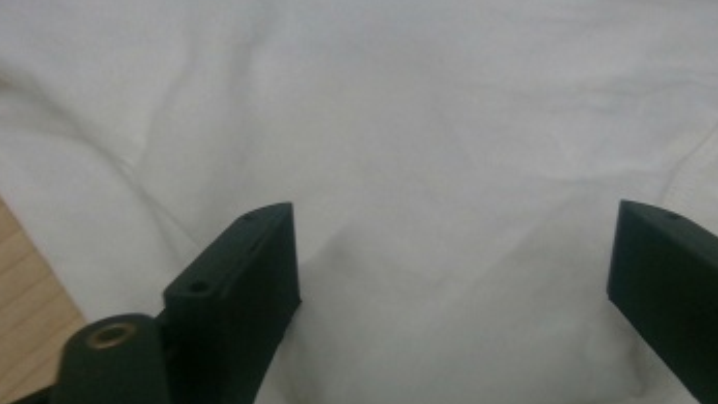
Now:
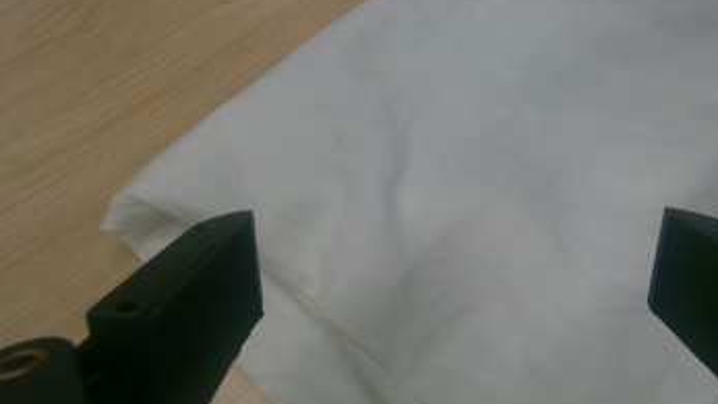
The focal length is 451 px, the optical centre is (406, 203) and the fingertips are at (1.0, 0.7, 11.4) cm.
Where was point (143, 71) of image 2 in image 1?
out of view
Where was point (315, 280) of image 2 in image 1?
[140, 147]
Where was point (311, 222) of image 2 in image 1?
[147, 85]
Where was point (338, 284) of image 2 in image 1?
[164, 148]
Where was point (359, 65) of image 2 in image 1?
out of view
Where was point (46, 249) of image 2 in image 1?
out of view
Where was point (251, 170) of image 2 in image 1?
[83, 21]
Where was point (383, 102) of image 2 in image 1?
out of view
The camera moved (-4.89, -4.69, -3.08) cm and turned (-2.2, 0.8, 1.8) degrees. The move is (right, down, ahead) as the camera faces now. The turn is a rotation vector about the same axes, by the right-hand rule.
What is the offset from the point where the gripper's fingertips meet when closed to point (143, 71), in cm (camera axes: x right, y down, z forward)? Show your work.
In image 1: out of view, so can't triangulate
Depth ≈ 19.5 cm
Right of the camera ≈ -11.5 cm
Down from the camera ≈ -5.8 cm
From the fingertips = (right, down, depth) - fingertips = (-11.5, -5.8, 19.5) - (1.0, 0.7, 11.4) = (-12.5, -6.5, 8.1) cm
Between the fingers? no
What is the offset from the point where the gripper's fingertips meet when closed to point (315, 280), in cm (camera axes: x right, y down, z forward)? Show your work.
In image 1: (140, 147)
Lens distortion: small
With the camera's turn undone = (140, 147) rotated by (2.2, -0.8, -1.8) degrees = (128, 137)
Parallax in x = 128 - 315 = -187 px
Pixels from centre = 128 - 406 = -278 px
Depth = (focal length * move right - pixels from centre * move ahead) / parallax = (451 * (-4.89) - (-278) * (-3.08)) / (-187) = (-2205.39 - 856.24) / (-187) = -3061.63 / (-187) = 16.4 cm
Right of the camera = (x - centre x) * depth / focal length = (315 - 406) * 16.4 / 451 = -3.3 cm
Down from the camera = (y - centre y) * depth / focal length = (280 - 203) * 16.4 / 451 = 2.8 cm
From the fingertips = (right, down, depth) - fingertips = (-3.3, 2.8, 16.4) - (1.0, 0.7, 11.4) = (-4.3, 2.1, 5.0) cm
Between the fingers? no
